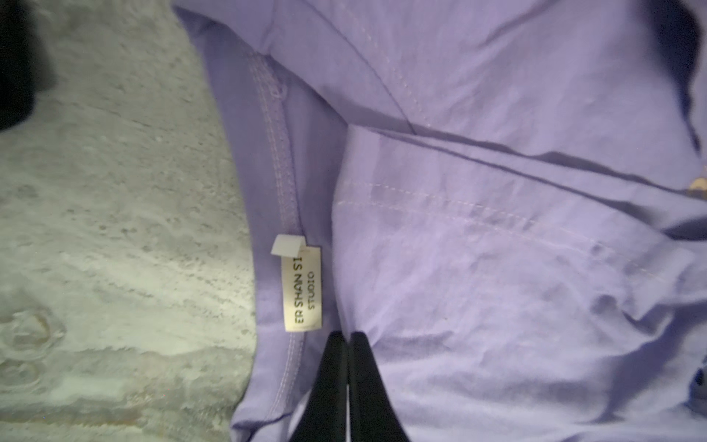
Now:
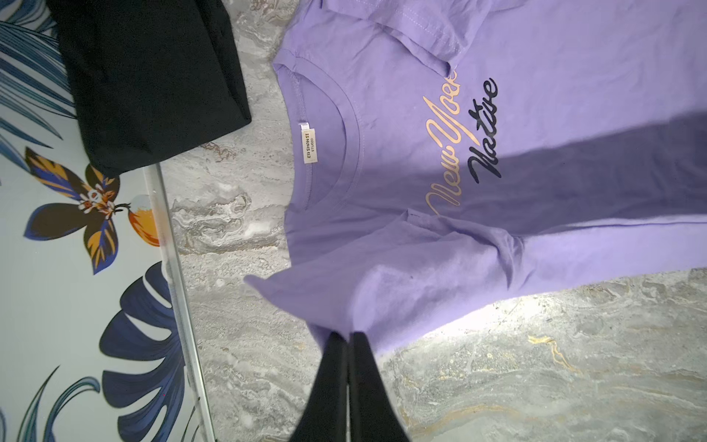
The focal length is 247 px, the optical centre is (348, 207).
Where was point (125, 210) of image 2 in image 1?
out of view
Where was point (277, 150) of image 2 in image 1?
[149, 219]
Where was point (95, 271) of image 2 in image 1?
out of view
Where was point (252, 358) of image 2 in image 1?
out of view
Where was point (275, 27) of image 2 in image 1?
out of view
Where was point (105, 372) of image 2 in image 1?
out of view
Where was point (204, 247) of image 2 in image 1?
out of view
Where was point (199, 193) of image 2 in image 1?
out of view
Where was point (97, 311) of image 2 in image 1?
out of view
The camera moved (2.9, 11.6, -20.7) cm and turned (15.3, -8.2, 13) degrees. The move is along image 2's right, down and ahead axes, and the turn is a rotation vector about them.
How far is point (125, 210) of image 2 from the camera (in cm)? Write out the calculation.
Same point in image 1: out of view, so can't triangulate
Depth by eye ≈ 32.3 cm
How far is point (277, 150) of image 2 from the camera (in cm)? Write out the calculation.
Same point in image 1: (149, 219)
Lens distortion: small
Corrected for the turn = (149, 219) rotated by (-15.3, 8.2, -13) degrees = (205, 323)
Parallax in y = 323 − 150 = 173 px
Pixels from centre = 323 − 207 = 116 px
Depth = (focal length × move down − pixels from centre × move ahead) ÷ parallax = (247 × 11.6 − 116 × (-20.7)) ÷ 173 = (2865.2 − (-2401.2)) ÷ 173 = 5266.4 ÷ 173 = 30.4 cm
